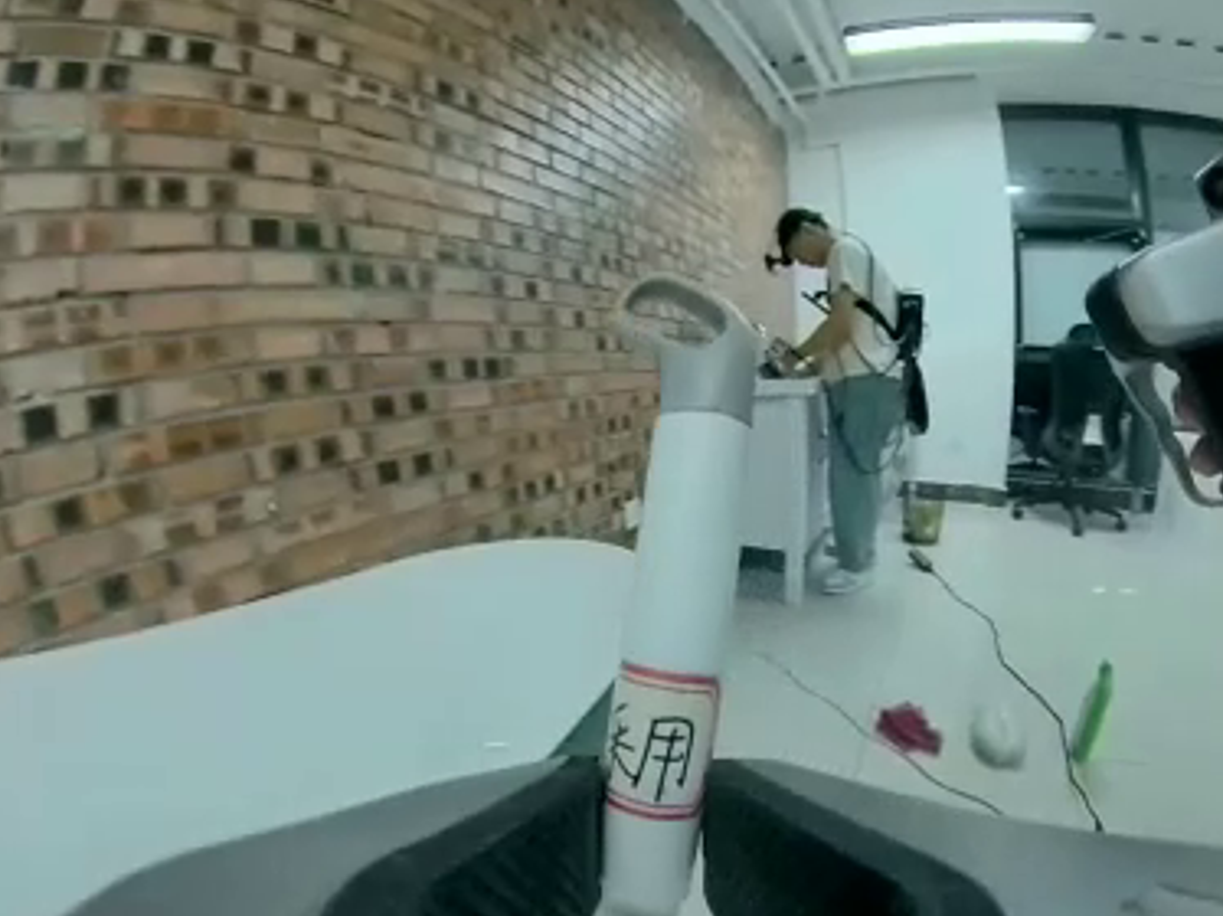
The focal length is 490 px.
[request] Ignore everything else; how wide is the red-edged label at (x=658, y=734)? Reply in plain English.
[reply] The red-edged label at (x=658, y=734): about 22mm.
